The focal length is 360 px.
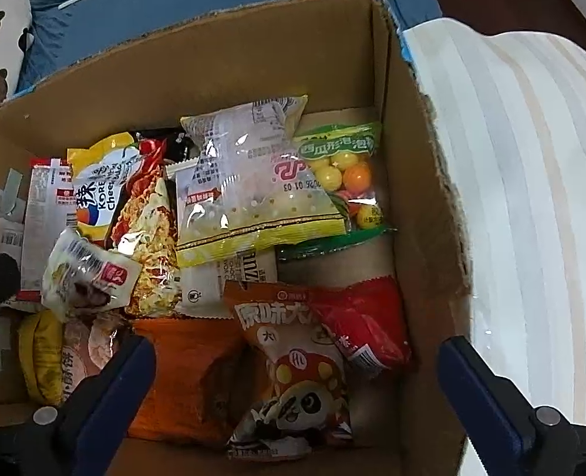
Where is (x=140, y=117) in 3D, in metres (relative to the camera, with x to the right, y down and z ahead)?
(-0.137, -0.107, 0.288)

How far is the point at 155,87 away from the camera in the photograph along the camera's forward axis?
0.834 ft

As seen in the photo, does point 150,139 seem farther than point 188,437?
Yes

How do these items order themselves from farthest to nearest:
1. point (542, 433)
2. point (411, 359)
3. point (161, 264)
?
point (161, 264), point (411, 359), point (542, 433)

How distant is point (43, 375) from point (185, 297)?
0.167m

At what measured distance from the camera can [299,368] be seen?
0.688 feet

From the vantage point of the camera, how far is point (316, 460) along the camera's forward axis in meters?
0.197

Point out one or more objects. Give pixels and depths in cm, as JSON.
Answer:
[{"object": "pale green packet", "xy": [90, 279], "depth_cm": 23.5}, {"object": "red packet", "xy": [366, 314], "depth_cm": 22.1}, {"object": "striped round cushion", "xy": [562, 191], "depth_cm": 22.1}, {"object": "panda packet", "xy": [292, 367], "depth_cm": 20.8}, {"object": "open cardboard box", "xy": [204, 50], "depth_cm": 22.3}]

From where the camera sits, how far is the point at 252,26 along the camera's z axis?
0.204 metres

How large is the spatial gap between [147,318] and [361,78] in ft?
0.814

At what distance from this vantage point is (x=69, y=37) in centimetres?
105.5

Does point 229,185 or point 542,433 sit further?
point 229,185

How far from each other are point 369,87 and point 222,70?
4.54 inches

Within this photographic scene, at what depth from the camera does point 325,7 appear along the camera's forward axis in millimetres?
190

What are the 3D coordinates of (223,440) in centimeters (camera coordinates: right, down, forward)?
(-4.7, 13.5, 21.1)

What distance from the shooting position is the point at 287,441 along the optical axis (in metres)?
0.203

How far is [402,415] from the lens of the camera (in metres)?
0.219

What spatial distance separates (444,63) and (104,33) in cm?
126.0
